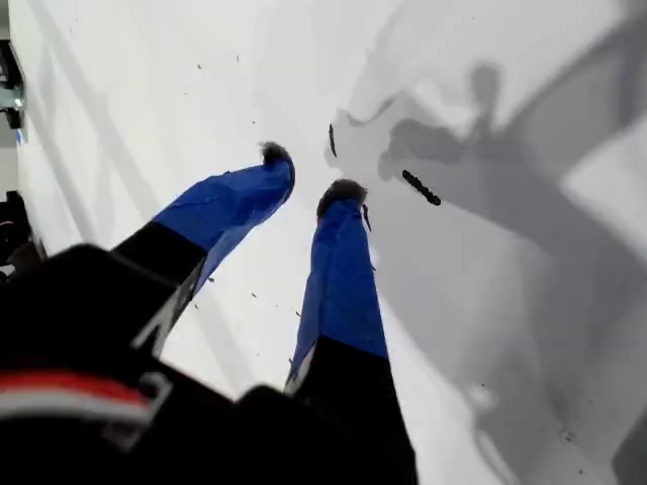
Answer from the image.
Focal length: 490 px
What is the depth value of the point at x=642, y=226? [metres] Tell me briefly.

The depth of the point at x=642, y=226 is 0.104 meters.

